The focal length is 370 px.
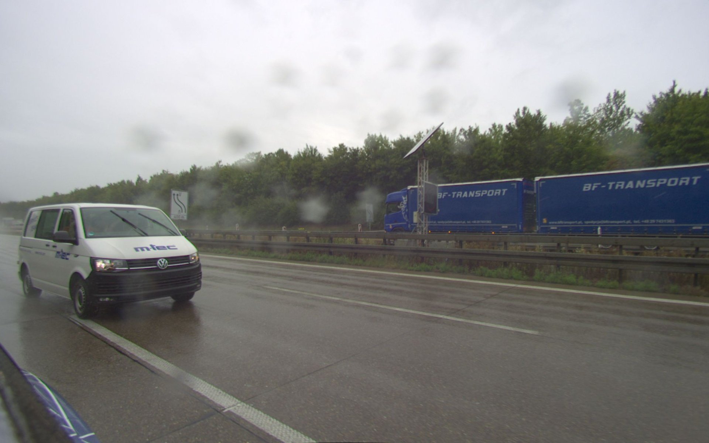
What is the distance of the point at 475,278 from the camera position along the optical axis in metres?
9.66

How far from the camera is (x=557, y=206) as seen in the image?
20.5 meters

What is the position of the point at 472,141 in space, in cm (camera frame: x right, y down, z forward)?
(1243, -776, 3721)

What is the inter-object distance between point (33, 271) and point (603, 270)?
1256 centimetres

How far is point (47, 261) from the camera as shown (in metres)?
6.69

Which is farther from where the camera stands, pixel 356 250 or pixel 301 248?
pixel 301 248

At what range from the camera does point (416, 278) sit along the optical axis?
11439 millimetres

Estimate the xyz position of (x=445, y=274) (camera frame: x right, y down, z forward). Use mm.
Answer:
(2779, 1515, 10628)

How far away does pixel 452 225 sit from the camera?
2437 centimetres

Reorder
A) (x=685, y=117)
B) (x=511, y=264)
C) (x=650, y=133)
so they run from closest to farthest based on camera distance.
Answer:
(x=511, y=264), (x=685, y=117), (x=650, y=133)

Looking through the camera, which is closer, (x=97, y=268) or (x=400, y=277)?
(x=97, y=268)

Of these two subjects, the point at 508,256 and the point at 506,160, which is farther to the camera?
the point at 506,160

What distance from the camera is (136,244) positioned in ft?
24.3

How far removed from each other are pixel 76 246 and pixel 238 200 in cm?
6307

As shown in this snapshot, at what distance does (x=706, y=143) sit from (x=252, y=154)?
196 ft

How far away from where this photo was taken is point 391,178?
143 ft

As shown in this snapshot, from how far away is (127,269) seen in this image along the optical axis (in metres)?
6.99

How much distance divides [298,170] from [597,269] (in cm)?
4903

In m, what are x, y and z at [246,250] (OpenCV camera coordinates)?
(-4.96, 1.39, 17.78)

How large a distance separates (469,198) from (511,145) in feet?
50.3

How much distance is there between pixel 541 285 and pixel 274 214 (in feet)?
161

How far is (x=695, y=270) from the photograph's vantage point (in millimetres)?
7647

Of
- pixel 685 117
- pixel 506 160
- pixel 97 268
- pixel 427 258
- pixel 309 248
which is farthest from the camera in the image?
pixel 506 160
